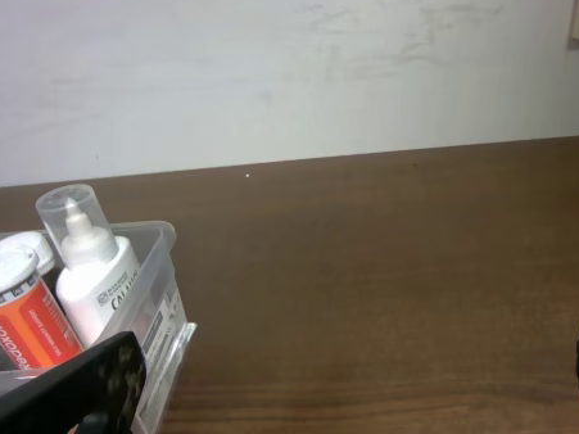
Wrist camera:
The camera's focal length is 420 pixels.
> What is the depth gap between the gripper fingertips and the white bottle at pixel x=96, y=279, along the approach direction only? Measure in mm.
About 130 millimetres.
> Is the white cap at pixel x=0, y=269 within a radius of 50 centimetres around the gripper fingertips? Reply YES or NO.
YES
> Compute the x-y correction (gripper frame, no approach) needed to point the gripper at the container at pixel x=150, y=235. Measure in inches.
Shift 5.3 inches left and 2.8 inches down.
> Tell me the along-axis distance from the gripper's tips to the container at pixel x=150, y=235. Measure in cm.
Around 18.0 centimetres forward.
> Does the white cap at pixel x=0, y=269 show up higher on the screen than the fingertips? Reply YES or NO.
YES.
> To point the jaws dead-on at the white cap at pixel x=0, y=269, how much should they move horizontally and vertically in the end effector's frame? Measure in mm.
Shift 163 millimetres left and 39 millimetres down.
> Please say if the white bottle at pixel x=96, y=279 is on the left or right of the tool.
Hmm, left.
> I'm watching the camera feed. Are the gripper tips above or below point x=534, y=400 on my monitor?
In the camera image, the gripper tips are above point x=534, y=400.
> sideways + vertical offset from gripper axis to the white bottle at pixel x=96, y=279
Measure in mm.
Move 146 millimetres left and 72 millimetres down.
